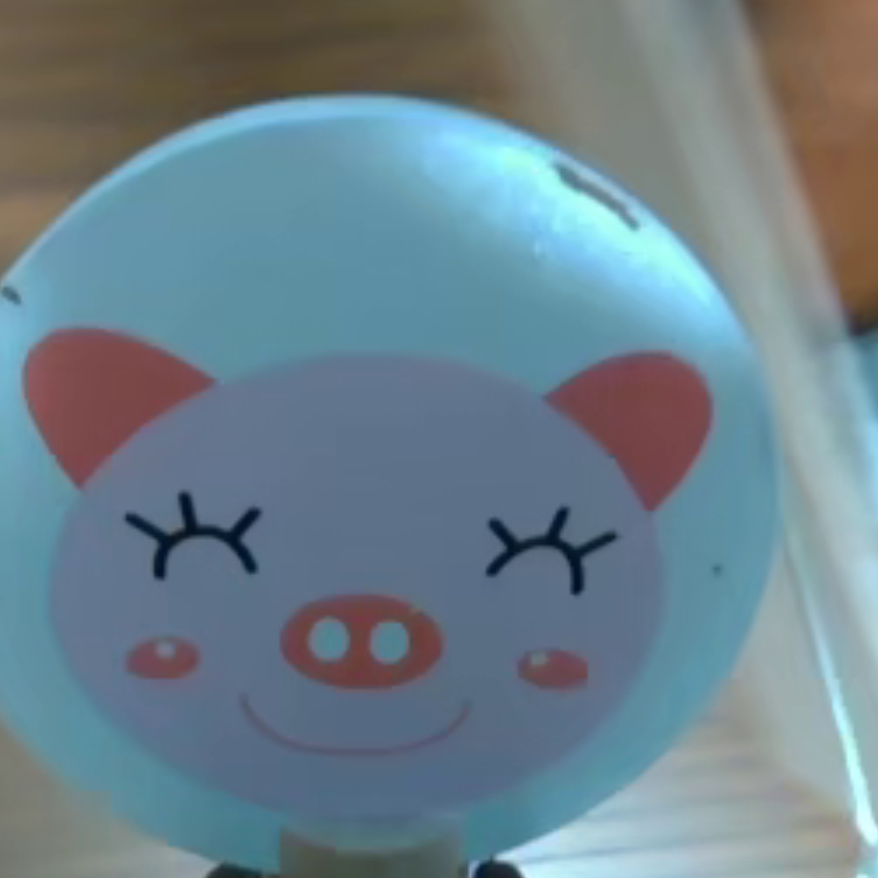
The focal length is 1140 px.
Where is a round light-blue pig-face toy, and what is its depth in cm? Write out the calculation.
Position in the image: (355, 470)
Edge pixels: (332, 98), (369, 842)
Size in pixels = sqrt((369 - 332)^2 + (842 - 98)^2) = 745 px
True size ≈ 4.8 cm
Depth = focal length * true size / size in pixels = 1140 * 4.8 / 745 = 7.3 cm
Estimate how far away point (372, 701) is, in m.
0.074
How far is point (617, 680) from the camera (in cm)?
7.5
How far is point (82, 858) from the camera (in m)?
0.262
